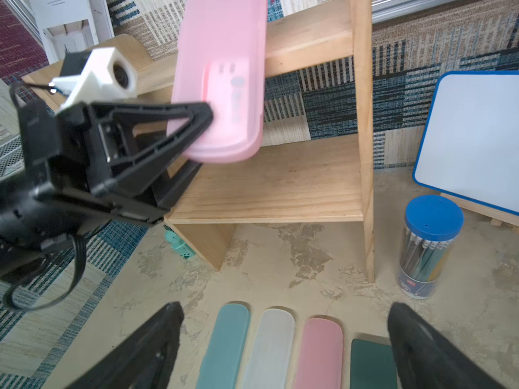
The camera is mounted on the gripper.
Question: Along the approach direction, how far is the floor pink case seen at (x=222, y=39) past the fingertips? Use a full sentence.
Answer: The fingertips would draw level with the floor pink case seen at (x=222, y=39) after a forward move of 17 centimetres.

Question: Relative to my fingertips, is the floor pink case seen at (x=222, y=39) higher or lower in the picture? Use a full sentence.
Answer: In the picture, the floor pink case seen at (x=222, y=39) appears higher than the fingertips.

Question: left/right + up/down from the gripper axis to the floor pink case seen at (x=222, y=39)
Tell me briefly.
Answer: Move 6 centimetres to the left and 11 centimetres up.

